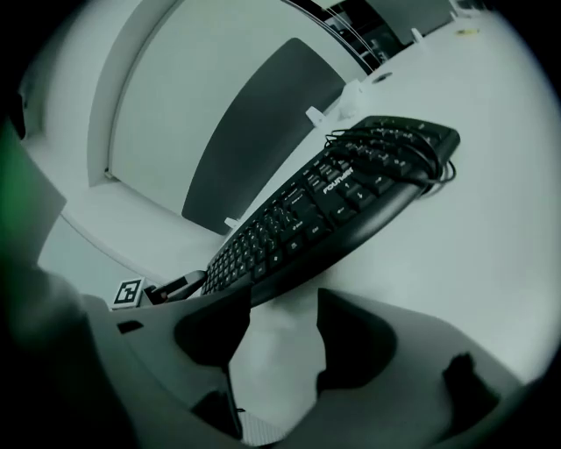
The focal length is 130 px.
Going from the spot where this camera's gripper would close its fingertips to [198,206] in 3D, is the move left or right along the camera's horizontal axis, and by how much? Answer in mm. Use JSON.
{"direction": "left", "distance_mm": 342}

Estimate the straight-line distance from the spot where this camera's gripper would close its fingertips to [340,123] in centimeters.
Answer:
34.8

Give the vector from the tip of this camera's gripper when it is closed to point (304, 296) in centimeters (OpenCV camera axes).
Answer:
(3.2, 3.1, 3.7)

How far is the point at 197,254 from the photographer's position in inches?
27.70

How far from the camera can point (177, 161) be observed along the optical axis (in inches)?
20.44

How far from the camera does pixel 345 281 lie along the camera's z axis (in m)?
0.12

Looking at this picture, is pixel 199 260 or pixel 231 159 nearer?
pixel 231 159

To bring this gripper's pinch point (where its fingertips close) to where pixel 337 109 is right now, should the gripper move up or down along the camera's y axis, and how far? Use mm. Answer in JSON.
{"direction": "up", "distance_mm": 390}

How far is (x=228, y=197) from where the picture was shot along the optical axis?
490 millimetres

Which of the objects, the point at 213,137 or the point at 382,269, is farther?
the point at 213,137

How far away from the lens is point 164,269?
519 millimetres

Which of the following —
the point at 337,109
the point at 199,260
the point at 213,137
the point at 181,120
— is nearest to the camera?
the point at 337,109

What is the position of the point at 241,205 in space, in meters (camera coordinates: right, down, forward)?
(-0.169, -0.080, 0.523)

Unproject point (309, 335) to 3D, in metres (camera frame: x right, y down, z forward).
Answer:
(0.028, 0.116, 0.114)

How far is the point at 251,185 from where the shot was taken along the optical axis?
472 mm

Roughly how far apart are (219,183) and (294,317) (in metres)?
0.47

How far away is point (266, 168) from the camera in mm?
438

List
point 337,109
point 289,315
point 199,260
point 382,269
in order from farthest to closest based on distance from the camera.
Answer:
point 199,260 → point 337,109 → point 289,315 → point 382,269

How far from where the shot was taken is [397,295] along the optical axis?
0.244 feet

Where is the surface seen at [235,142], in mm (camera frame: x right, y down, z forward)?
(-149, -260, 364)

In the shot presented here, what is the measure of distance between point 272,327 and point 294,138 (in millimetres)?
478

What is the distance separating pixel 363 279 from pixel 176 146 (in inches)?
31.69

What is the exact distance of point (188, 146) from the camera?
48.9 cm

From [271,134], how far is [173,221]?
2.600ft

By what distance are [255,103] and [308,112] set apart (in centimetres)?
15.6

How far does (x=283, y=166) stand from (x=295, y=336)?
0.43 m
